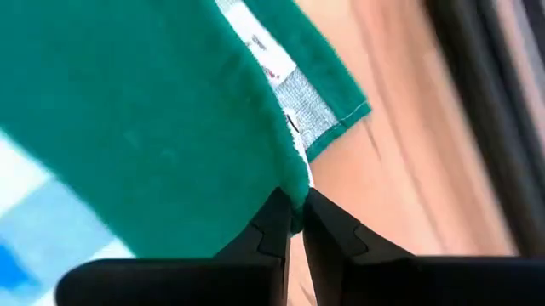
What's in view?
A green cloth with blue and white areas, black gripper fingers, a wooden surface and a blurry dark object.

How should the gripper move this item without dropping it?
Keep a firm pinch on the edge and lift slowly so it doesn't slip out.

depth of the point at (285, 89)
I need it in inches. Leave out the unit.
5.5

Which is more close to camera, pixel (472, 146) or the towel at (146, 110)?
towel at (146, 110)

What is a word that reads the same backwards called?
A palindrome

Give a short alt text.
Gripper pinching a green cloth's edge

